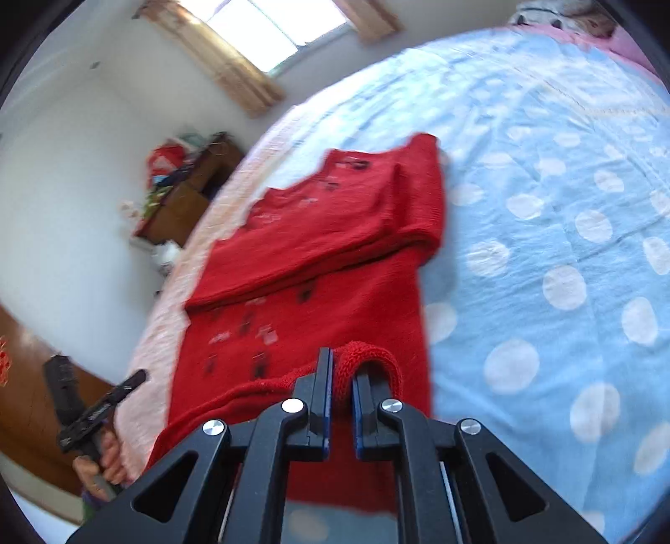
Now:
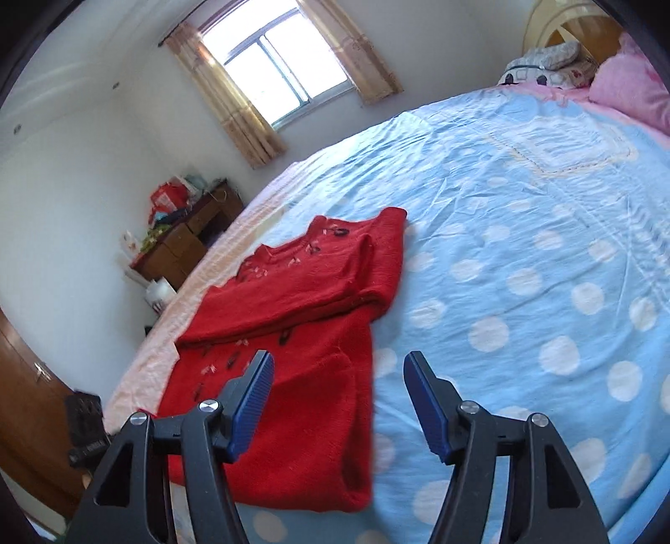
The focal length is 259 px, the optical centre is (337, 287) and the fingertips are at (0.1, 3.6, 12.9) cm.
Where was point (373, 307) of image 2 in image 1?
[419, 249]
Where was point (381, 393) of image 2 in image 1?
[440, 364]
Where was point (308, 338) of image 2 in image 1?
[337, 292]
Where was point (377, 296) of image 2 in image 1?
[423, 235]
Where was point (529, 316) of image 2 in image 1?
[606, 268]
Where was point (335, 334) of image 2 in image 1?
[372, 286]
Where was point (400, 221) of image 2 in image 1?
[434, 148]
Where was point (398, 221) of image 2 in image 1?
[432, 148]
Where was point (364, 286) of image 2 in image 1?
[404, 223]
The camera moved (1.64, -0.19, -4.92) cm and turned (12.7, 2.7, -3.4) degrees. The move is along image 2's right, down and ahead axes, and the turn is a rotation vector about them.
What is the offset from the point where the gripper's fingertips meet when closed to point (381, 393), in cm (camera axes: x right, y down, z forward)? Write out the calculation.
Same point in image 1: (440, 364)
Lens distortion: too large to triangulate
Depth by eye ≈ 16.6 cm
Right of the camera ≈ 3.1 cm
Down from the camera ≈ 7.3 cm
From the fingertips = (right, down, depth) − fingertips = (3.1, 7.3, 16.6) − (0.1, 3.6, 12.9) = (3.0, 3.7, 3.7) cm
Between the fingers? no
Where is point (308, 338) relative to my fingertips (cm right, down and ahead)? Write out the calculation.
Same point in image 1: (337, 292)
Lens distortion: small
With the camera's turn undone = (337, 292) rotated by (-12.7, -2.7, 3.4) degrees = (323, 350)
Shift in x = 323 − 308 = 15 px
Pixels from centre = 323 − 337 = -14 px
Depth = (focal length × move right − pixels from centre × move ahead) ÷ shift = (259 × 1.64 − (-14) × (-4.92)) ÷ 15 = (424.76 − 68.88) ÷ 15 = 355.88 ÷ 15 = 23.7 cm
Right of the camera = (x − centre x) × depth ÷ focal length = (308 − 337) × 23.7 ÷ 259 = -2.7 cm
Down from the camera = (y − centre y) × depth ÷ focal length = (338 − 287) × 23.7 ÷ 259 = 4.7 cm
From the fingertips = (right, down, depth) − fingertips = (-2.7, 4.7, 23.7) − (0.1, 3.6, 12.9) = (-2.8, 1.1, 10.8) cm
Between the fingers? no
